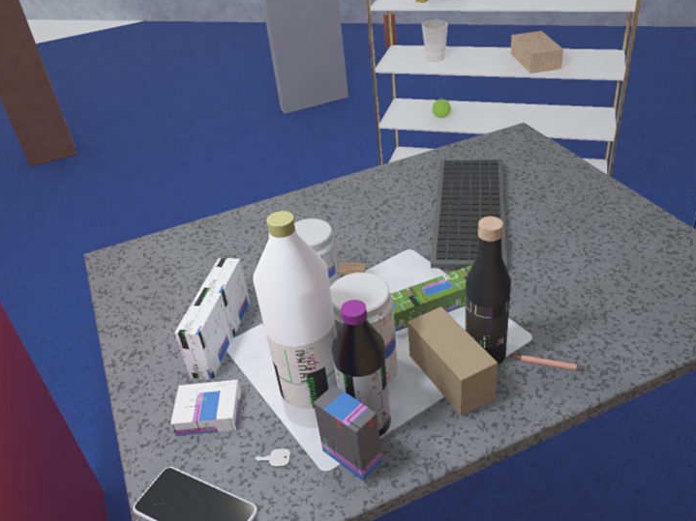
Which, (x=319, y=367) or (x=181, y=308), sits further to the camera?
(x=181, y=308)

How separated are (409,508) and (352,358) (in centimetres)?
88.7

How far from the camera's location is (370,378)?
79.8cm

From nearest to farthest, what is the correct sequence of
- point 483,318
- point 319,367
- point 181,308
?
1. point 319,367
2. point 483,318
3. point 181,308

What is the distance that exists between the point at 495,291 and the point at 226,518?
1.425 feet

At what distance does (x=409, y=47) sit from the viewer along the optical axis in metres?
2.230

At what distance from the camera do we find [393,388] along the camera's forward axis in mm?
934

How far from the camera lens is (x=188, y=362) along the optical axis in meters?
0.970

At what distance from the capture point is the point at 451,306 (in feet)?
3.415

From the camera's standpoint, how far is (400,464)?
83.6 cm

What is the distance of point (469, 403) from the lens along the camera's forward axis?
2.881 feet

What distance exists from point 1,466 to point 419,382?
0.617 meters

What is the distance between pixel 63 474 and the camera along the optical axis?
131.2 cm

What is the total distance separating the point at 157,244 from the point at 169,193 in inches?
61.55

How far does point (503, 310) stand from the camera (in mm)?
888

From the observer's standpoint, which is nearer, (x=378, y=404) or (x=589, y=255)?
(x=378, y=404)

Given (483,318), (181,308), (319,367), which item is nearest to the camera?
(319,367)

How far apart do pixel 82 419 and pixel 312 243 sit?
46.74 inches

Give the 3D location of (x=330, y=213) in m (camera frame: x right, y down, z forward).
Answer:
(-0.034, -0.094, 1.310)

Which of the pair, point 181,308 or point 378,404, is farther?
point 181,308

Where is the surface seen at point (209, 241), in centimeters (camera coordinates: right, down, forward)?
(-26.5, -3.7, 127.3)

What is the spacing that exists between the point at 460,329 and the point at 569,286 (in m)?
0.263

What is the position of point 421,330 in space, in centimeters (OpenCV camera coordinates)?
(10.2, 9.7, 92.0)
